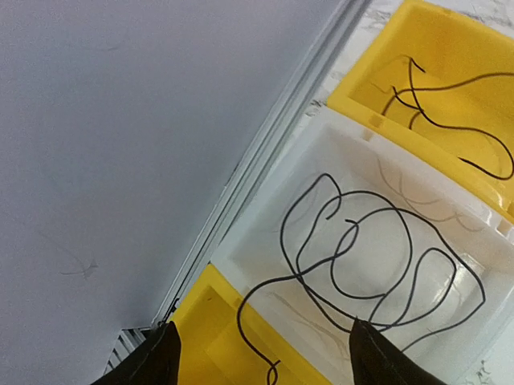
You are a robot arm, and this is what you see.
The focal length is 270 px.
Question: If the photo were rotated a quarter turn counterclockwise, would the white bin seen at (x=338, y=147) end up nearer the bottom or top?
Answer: Top.

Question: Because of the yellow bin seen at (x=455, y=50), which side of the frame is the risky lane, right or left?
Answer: Right.

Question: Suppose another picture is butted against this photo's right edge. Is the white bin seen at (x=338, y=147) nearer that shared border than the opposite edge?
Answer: Yes.

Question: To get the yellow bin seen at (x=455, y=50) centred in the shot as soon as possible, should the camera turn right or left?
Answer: Right.

